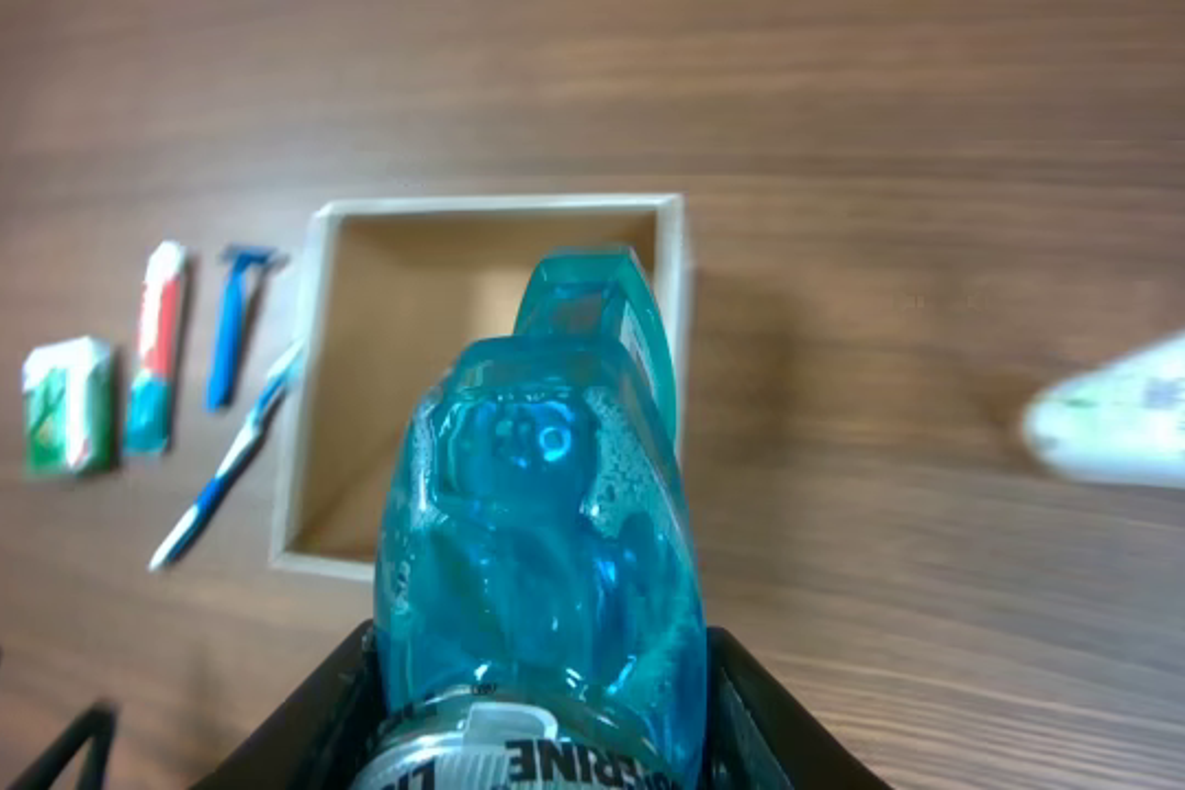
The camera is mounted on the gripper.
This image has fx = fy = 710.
If the rule is 'grab the green soap pack unless it is farther from the camera than the white bottle at column 1153, row 420', should the green soap pack be grabbed?
no
Tap the green soap pack on its left side, camera view. Does the green soap pack end up closer or farther, relative to the white bottle at column 1153, row 420?
closer
Which side of the green soap pack would I tap, right or left as seen in the image, to move it farther from the white bottle at column 1153, row 420?
right
In a coordinate system for this image where y increases upward, would the blue bottle at column 538, row 606 get a higher y value than the green soap pack?
no
